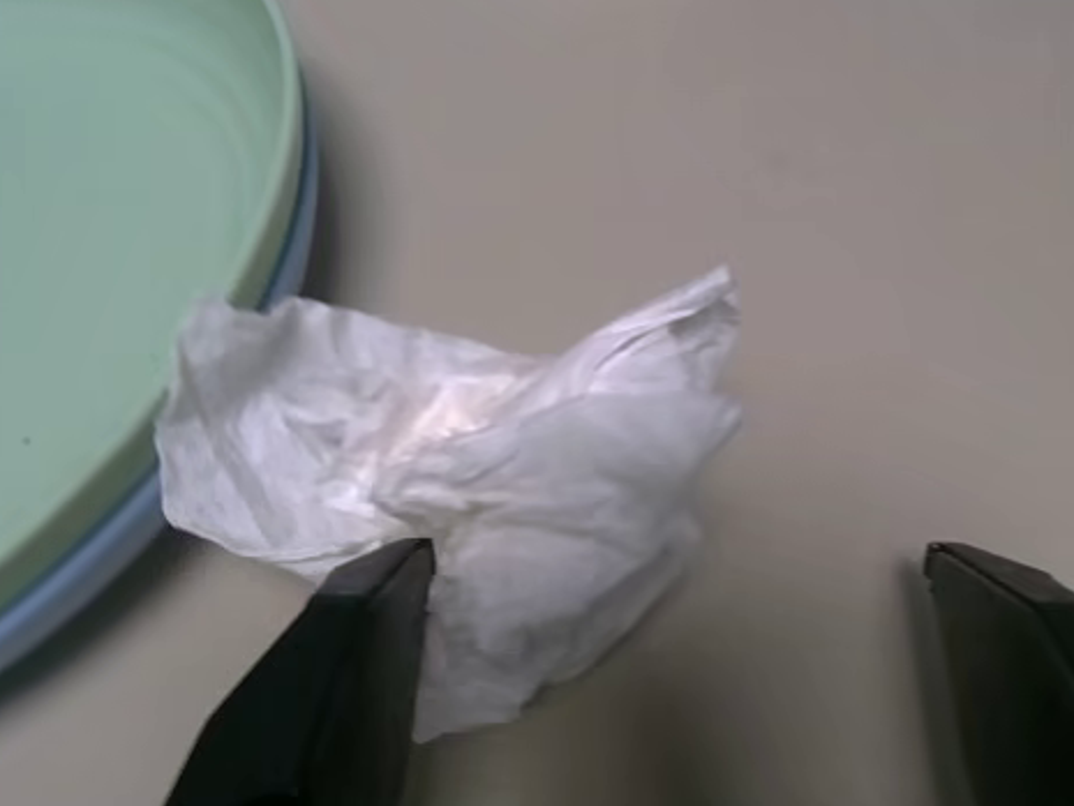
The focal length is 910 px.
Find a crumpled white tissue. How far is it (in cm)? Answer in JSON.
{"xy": [465, 465], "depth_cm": 11.5}
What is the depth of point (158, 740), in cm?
13.1
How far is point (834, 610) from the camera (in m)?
0.130
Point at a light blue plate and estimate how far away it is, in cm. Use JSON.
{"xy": [17, 638], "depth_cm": 12.0}
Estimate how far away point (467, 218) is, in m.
0.175
